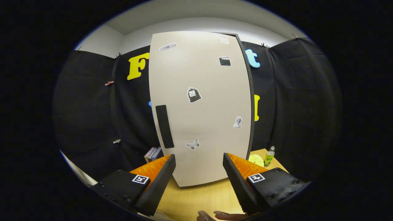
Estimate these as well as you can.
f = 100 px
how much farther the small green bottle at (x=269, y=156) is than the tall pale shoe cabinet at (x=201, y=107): 0.22 meters
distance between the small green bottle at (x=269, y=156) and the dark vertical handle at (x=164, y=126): 0.71 meters
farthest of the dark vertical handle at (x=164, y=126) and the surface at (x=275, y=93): the surface at (x=275, y=93)
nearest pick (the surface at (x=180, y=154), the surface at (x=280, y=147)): the surface at (x=180, y=154)
